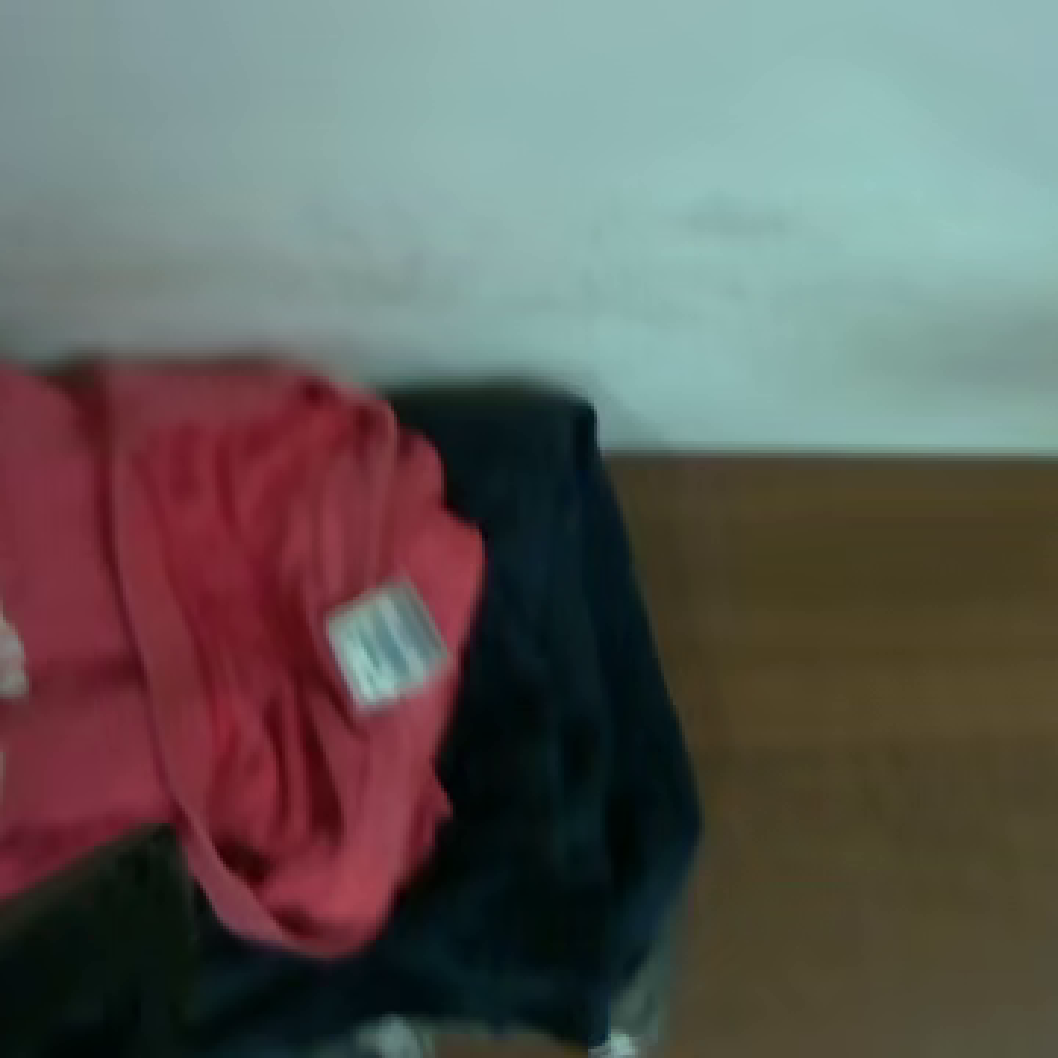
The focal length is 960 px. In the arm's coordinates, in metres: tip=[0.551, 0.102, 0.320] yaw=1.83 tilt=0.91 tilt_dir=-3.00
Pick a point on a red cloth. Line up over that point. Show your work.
Red cloth: at (124, 524)
Where the gripper would land: (544, 948)
Error right in the picture ≈ -0.148 m
Error up in the picture ≈ 0.125 m
Picture right, in the arm's axes = (cos(yaw), sin(yaw)) = (cos(1.83), sin(1.83)) = (-0.256, 0.967)
Picture up, in the arm's axes = (-sin(yaw), cos(yaw)) = (-0.967, -0.256)
Move = error right × picture right + error up × picture up = -0.148 × (-0.256, 0.967) + 0.125 × (-0.967, -0.256) = (-0.083, -0.175) m
Goal = tip + move = (0.551, 0.102) + (-0.083, -0.175) = (0.468, -0.073) m
Length of the move = √((-0.083)² + (-0.175)²) = 0.194 m
Lined up before the move (within 0.02 m)? 0.194 ≥ 0.02, so no
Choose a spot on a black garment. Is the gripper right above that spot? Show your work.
Black garment: at (518, 938)
Where the gripper would land: (544, 948)
Error right in the picture ≈ -0.009 m
Error up in the picture ≈ 0.002 m
Picture right, in the arm's axes = (cos(yaw), sin(yaw)) = (cos(1.83), sin(1.83)) = (-0.256, 0.967)
Picture up, in the arm's axes = (-sin(yaw), cos(yaw)) = (-0.967, -0.256)
Move = error right × picture right + error up × picture up = -0.009 × (-0.256, 0.967) + 0.002 × (-0.967, -0.256) = (0.000, -0.009) m
Goal = tip + move = (0.551, 0.102) + (0.000, -0.009) = (0.551, 0.093) m
Length of the move = √(0.000² + (-0.009)²) = 0.009 m
Lined up (within 0.02 m)? 0.009 < 0.02, so yes
